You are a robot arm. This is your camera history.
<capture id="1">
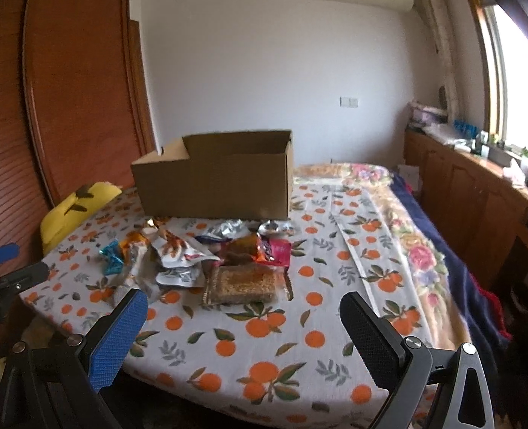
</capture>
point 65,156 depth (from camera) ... 679 millimetres
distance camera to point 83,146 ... 773 millimetres
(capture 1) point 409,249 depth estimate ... 700 millimetres
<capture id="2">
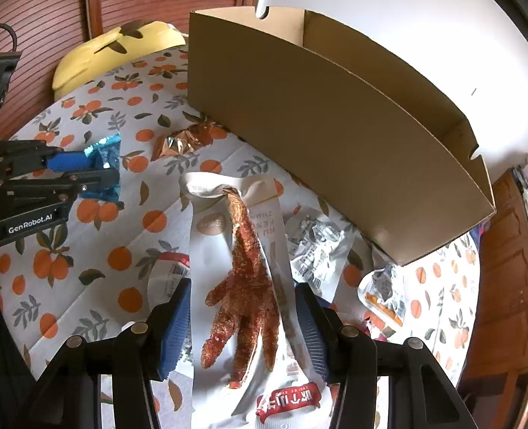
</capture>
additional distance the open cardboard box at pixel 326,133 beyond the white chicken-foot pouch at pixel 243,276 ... 58 millimetres
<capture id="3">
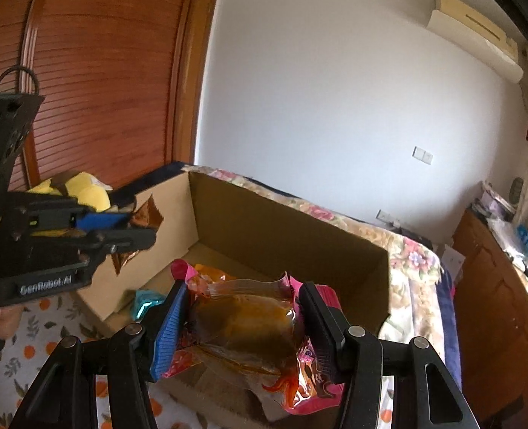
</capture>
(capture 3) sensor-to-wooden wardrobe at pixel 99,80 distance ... 552 millimetres
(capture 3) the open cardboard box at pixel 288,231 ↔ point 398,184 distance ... 1720 millimetres
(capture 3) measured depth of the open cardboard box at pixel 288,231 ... 303 millimetres
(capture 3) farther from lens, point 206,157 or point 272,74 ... Point 206,157
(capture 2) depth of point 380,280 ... 176 millimetres
